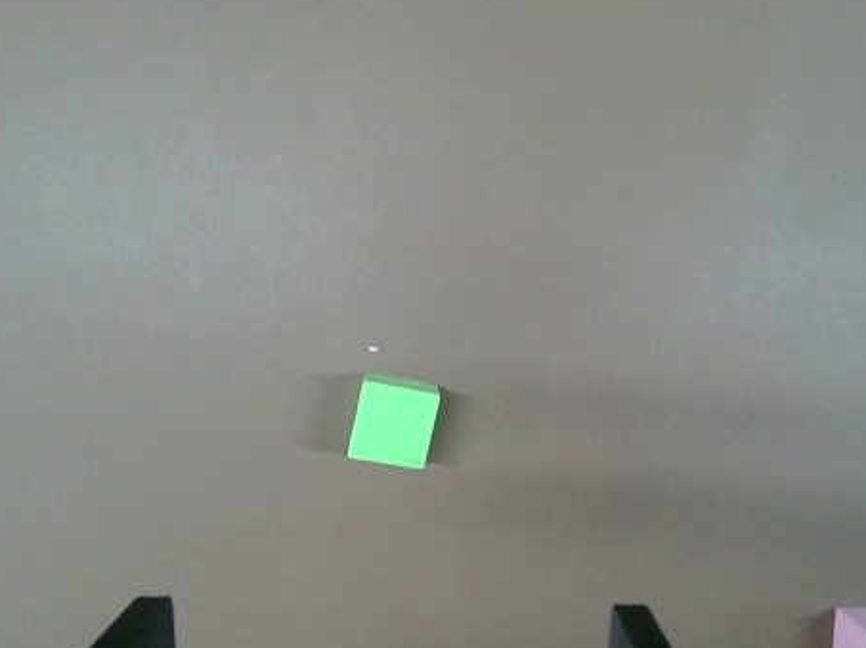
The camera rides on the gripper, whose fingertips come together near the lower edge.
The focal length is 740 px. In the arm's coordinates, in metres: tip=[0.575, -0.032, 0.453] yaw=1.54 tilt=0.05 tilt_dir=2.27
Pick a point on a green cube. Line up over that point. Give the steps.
Green cube: at (398, 410)
Going straight down, the gripper lands at: (407, 415)
Offset right in the picture ≈ -0.007 m
Offset up in the picture ≈ 0.005 m
Picture right, in the arm's axes = (cos(yaw), sin(yaw)) = (cos(1.54), sin(1.54)) = (0.031, 1.000)
Picture up, in the arm's axes = (-sin(yaw), cos(yaw)) = (-1.000, 0.031)
Move = offset right × picture right + offset up × picture up = -0.007 × (0.031, 1.000) + 0.005 × (-1.000, 0.031) = (-0.005, -0.007) m
New position = tip + move = (0.575, -0.032) + (-0.005, -0.007) = (0.570, -0.039) m
Distance to move = √((-0.005)² + (-0.007)²) = 0.009 m
Lined up before moving (within 0.02 m)? 0.009 < 0.02, so yes
